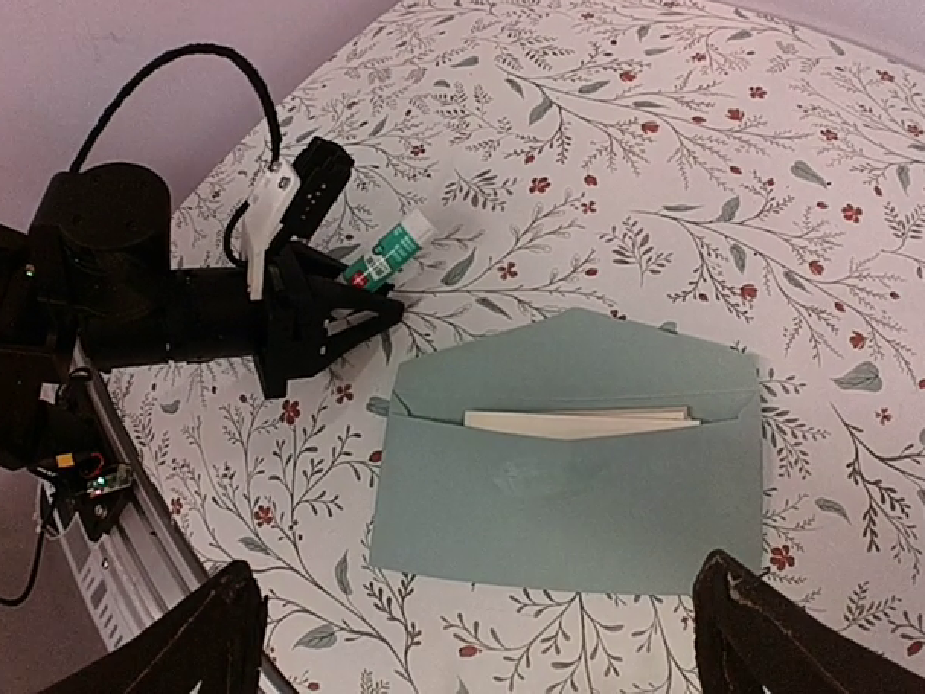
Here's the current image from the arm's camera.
(1) If a tool sits on the left side of the envelope in the camera's view and pushes it sideways, will the envelope move away from the gripper?
Solution: yes
(2) To move the envelope off the picture by the shortest route, should it be slid left or right?
Solution: right
